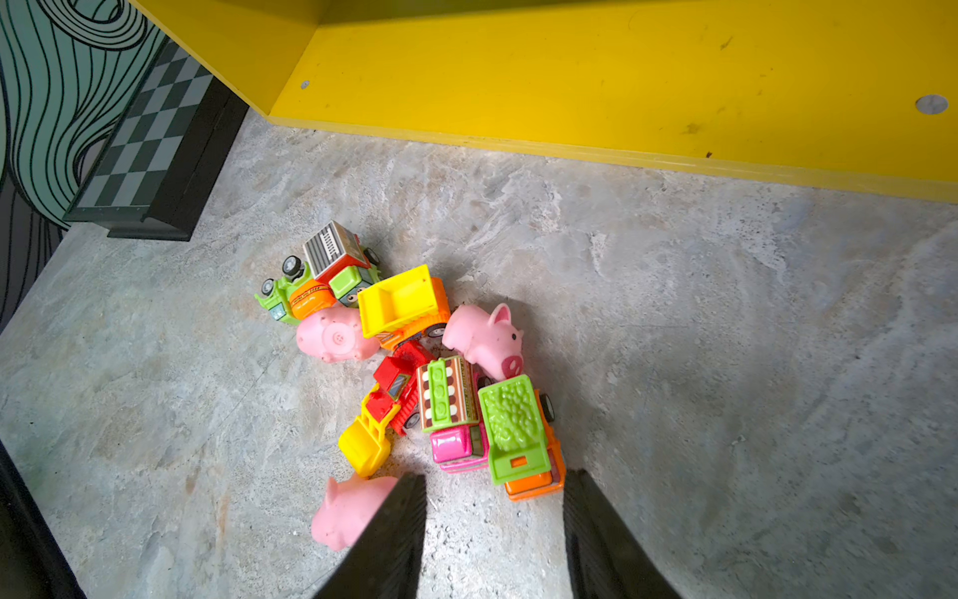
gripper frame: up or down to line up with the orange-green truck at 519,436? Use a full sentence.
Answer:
In the gripper frame, the vertical direction toward the orange-green truck at 519,436 is down.
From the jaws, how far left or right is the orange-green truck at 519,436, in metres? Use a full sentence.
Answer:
The left-right offset of the orange-green truck at 519,436 with respect to the end effector is 0.013 m to the right.
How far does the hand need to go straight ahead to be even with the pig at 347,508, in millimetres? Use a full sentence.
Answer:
The approach depth from the fingertips to the pig at 347,508 is about 36 mm.
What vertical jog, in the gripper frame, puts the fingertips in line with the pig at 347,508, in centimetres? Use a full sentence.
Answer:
The up/down offset of the pig at 347,508 from the tool axis, in the tool frame, is 6.6 cm down.
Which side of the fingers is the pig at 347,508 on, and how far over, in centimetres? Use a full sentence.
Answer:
The left/right displacement of the pig at 347,508 relative to the tool tip is 6.7 cm to the left.
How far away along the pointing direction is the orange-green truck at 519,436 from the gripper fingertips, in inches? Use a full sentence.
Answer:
Along the tool axis, the orange-green truck at 519,436 sits beyond the tool tip by 1.5 in.
